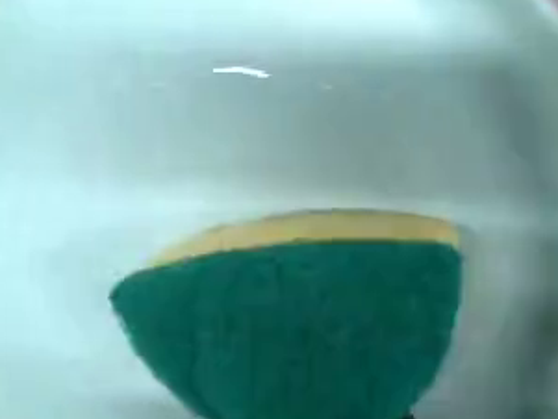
Operator: Is the separation between the sponge at (299, 334) and the camera under 0.2 m? Answer yes or no.
Robot: Yes.
Operator: Compared with the surface at (260, 351), is the surface at (108, 121) farther from the camera? Answer yes or no.
Robot: Yes.
Operator: Estimate depth: the pale mint IKEA plate at (10, 149). (Unit: metres) A rough figure will do. Use a full sentence.
Robot: Relative to the camera, the pale mint IKEA plate at (10, 149) sits at a depth of 0.17 m.
Operator: dist the pale mint IKEA plate at (10, 149) to the sponge at (299, 334) in metres? A rough figure will do. Use a full sentence.
Robot: The straight-line distance between the pale mint IKEA plate at (10, 149) and the sponge at (299, 334) is 0.09 m.
